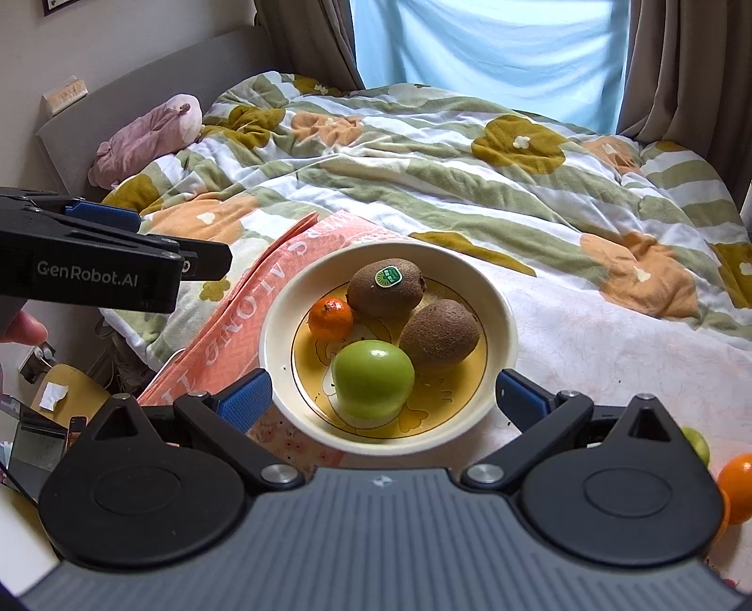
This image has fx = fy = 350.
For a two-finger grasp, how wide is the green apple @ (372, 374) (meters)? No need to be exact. roughly 0.05 meters
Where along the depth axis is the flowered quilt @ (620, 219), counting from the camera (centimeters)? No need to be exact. roughly 62 centimeters
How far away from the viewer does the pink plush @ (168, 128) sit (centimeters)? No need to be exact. roughly 81 centimeters
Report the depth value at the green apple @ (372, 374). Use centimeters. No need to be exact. roughly 22 centimeters
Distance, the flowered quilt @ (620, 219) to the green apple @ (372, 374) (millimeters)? roughly 690 millimeters
